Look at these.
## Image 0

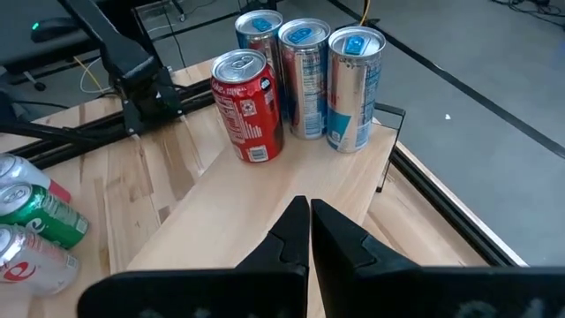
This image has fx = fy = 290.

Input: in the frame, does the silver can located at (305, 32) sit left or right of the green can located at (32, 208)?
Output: Right
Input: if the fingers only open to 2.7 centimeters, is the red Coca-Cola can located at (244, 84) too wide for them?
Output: Yep
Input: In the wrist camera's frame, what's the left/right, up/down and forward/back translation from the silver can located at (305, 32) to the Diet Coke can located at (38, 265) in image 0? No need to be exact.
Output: 35 centimeters to the left / 27 centimeters down / 9 centimeters forward
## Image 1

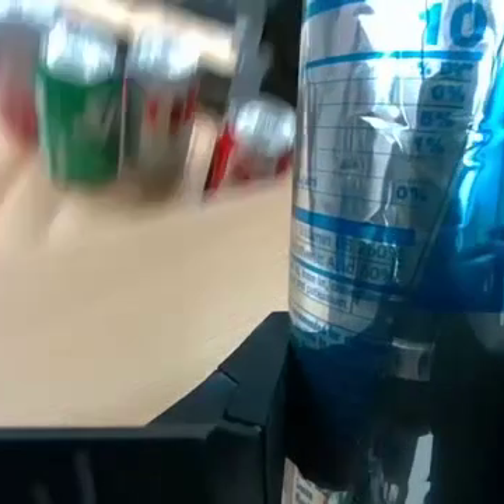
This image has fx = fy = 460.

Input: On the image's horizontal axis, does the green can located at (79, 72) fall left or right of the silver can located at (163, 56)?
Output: Left
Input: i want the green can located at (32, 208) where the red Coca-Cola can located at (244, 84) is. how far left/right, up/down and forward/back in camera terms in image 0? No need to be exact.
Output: 31 centimeters to the right / 14 centimeters up / 13 centimeters back
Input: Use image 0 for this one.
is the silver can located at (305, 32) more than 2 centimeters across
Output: Yep
